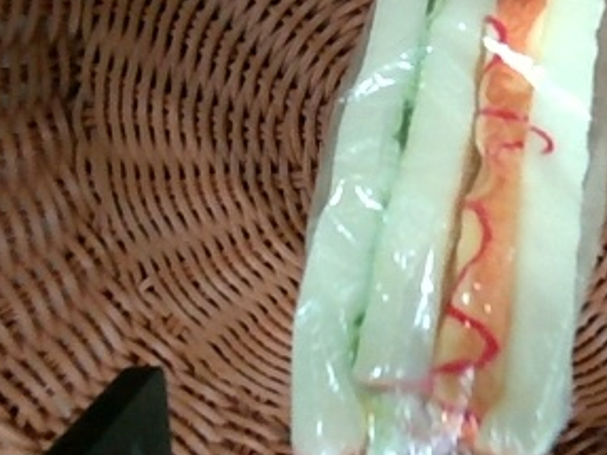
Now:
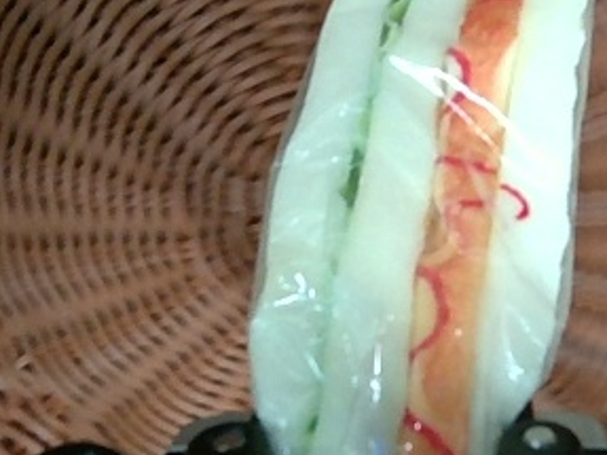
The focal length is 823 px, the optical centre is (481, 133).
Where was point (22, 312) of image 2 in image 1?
[146, 237]
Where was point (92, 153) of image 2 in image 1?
[211, 88]
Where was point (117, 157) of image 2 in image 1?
[234, 92]
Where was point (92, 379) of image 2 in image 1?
[208, 302]
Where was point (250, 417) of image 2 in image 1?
on the gripper
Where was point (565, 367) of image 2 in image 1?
out of view
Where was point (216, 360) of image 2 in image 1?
hidden
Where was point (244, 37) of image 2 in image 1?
out of view
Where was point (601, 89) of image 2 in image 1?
out of view
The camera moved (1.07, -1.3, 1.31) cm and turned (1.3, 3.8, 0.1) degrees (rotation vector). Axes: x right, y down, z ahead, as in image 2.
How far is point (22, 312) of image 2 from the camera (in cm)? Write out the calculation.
Same point in image 1: (146, 237)
Lens distortion: small
Corrected for the turn = (146, 237) rotated by (-1.3, -3.8, -0.1) degrees = (80, 260)
Disparity in x = 80 - 22 = 58 px
Pixels from centre = 80 - 481 = -401 px
Depth = (focal length × move right - pixels from centre × move ahead) / disparity = (823 × 1.07 - (-401) × 1.31) / 58 = (880.61 - (-525.31)) / 58 = 1405.92 / 58 = 24.2 cm
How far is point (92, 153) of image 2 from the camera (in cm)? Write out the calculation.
Same point in image 1: (211, 88)
Lens distortion: small
Corrected for the turn = (211, 88) rotated by (-1.3, -3.8, -0.1) degrees = (149, 106)
Disparity in x = 149 - 92 = 57 px
Pixels from centre = 149 - 481 = -332 px
Depth = (focal length × move right - pixels from centre × move ahead) / disparity = (823 × 1.07 - (-332) × 1.31) / 57 = (880.61 - (-434.92)) / 57 = 1315.53 / 57 = 23.1 cm
